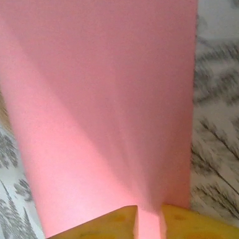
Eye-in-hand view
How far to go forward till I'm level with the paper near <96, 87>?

~0.6 inches.

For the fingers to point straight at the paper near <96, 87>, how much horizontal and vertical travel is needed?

0.7 inches left; 1.9 inches up.

